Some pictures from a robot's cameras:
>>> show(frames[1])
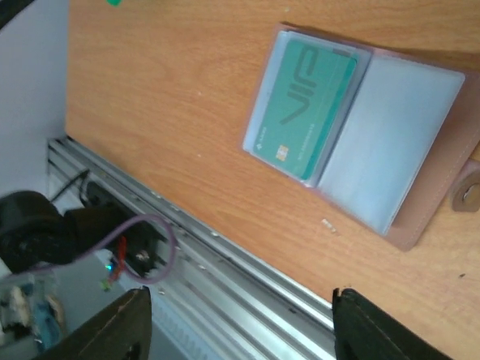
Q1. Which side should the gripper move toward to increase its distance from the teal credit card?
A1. left

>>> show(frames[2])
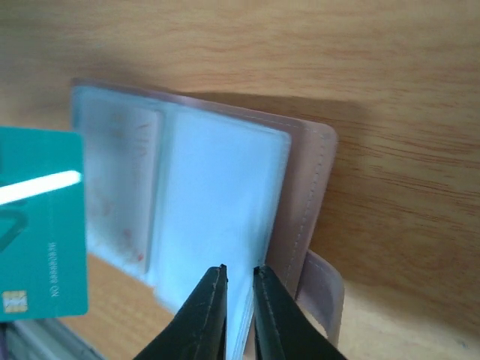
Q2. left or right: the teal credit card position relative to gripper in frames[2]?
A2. left

